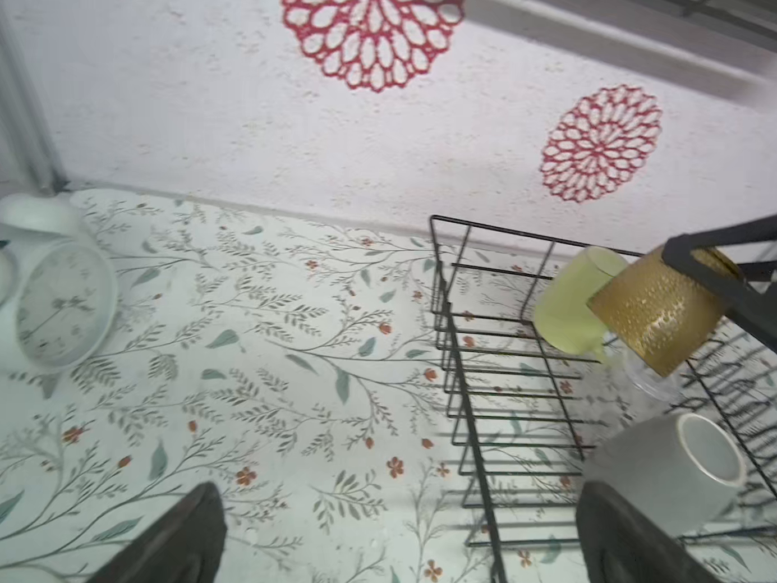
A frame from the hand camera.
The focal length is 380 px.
- To stop the amber tumbler from being pushed sideways into the white alarm clock, which side of the amber tumbler should a stopper go on, right or left, as the camera sees it?
- Left.
- If the image were rotated 180 degrees, which side would the amber tumbler be on, left or right?
- Left.
